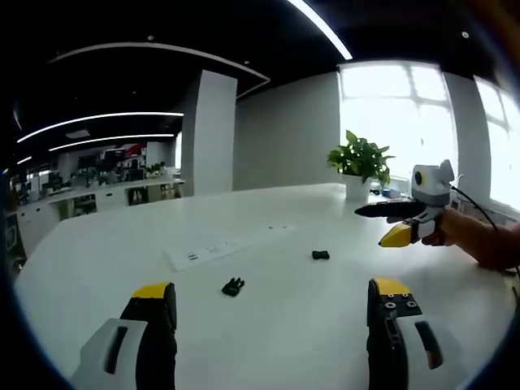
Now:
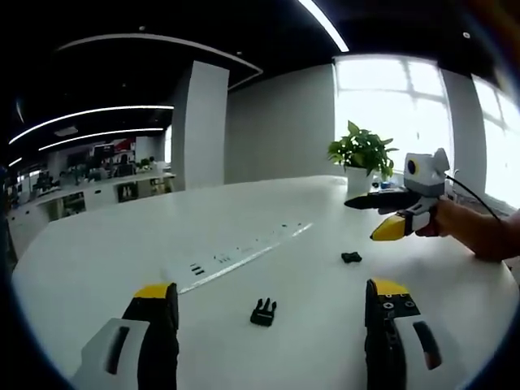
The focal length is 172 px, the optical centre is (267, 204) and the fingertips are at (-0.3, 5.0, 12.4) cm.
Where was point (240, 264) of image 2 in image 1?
[226, 254]
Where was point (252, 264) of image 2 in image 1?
[235, 254]
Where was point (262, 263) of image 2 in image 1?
[247, 256]
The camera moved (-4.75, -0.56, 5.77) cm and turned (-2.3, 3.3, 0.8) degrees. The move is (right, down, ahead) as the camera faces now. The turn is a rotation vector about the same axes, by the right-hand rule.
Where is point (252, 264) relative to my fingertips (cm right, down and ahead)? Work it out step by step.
Match in image 1: (235, 254)
Lens distortion: small
Without the rotation = (235, 254) rotated by (2.3, -3.3, -0.8) degrees = (226, 248)
Shift in x = 226 - 252 = -26 px
Pixels from centre = 226 - 267 = -41 px
Depth = (focal length × move right - pixels from centre × move ahead) / shift = (172 × (-4.75) - (-41) × 5.77) / (-26) = (-817 - (-236.57)) / (-26) = -580.43 / (-26) = 22.3 cm
Right of the camera ≈ -2.1 cm
Down from the camera ≈ 8.1 cm
Offset = (right, down, depth) - fingertips = (-2.1, 8.1, 22.3) - (-0.3, 5.0, 12.4) = (-1.8, 3.1, 9.9) cm
If I closed now, would that point be between the fingertips? no
